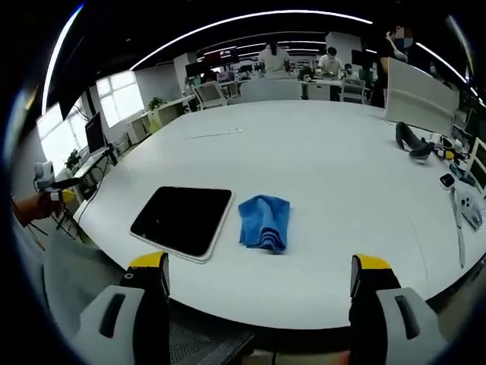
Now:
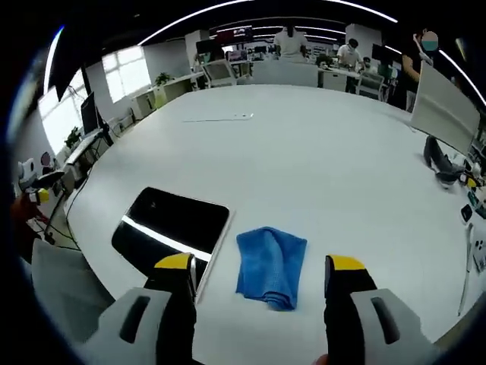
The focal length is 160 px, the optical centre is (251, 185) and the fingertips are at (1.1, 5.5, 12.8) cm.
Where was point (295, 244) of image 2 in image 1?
[280, 204]
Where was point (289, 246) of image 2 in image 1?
[276, 206]
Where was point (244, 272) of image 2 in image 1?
[244, 229]
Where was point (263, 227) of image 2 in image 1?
[257, 196]
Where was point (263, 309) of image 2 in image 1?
[261, 253]
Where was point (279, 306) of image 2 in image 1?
[272, 245]
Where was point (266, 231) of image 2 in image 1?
[259, 198]
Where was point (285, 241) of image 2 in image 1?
[273, 202]
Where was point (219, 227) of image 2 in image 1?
[223, 205]
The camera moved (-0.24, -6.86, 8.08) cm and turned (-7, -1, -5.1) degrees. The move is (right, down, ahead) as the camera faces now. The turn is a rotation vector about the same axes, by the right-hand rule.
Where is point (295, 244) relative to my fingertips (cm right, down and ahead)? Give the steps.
Same point in image 1: (280, 204)
Lens distortion: too large to triangulate
Estimated depth ≈ 18.5 cm
Right of the camera ≈ 5.4 cm
Down from the camera ≈ 7.4 cm
From the fingertips = (right, down, depth) - fingertips = (5.4, 7.4, 18.5) - (1.1, 5.5, 12.8) = (4.3, 1.9, 5.7) cm
Would closing now pinch that exact spot? no
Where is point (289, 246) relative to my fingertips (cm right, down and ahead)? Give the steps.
Same point in image 1: (276, 206)
Lens distortion: too large to triangulate
Estimated depth ≈ 18.3 cm
Right of the camera ≈ 4.7 cm
Down from the camera ≈ 7.5 cm
From the fingertips = (right, down, depth) - fingertips = (4.7, 7.5, 18.3) - (1.1, 5.5, 12.8) = (3.6, 2.0, 5.5) cm
Would closing now pinch that exact spot? no
